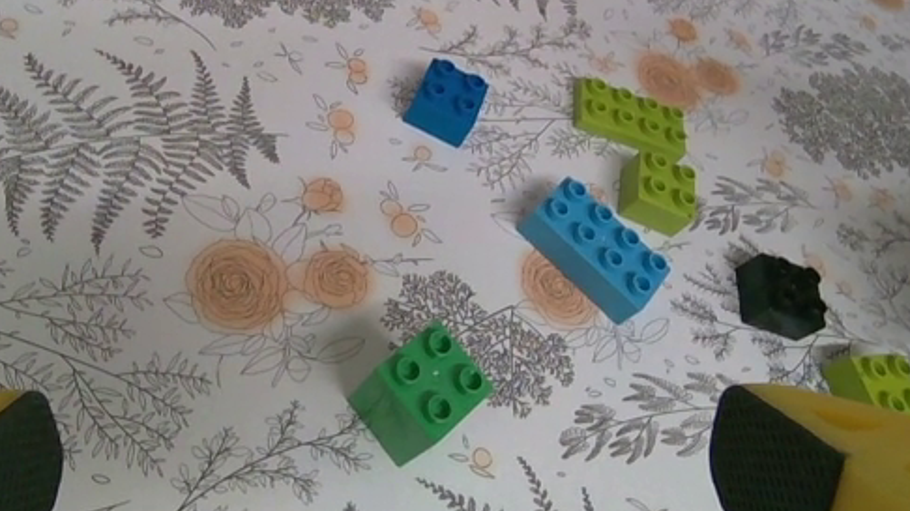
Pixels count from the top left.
Nudge the long blue brick located at [594, 248] a little rightward in the picture: are the dark green brick located at [422, 392] and the long blue brick located at [594, 248] then further apart or closer together? further apart
Counting pixel columns from the left edge, does the long blue brick located at [594, 248] come before the middle column? no
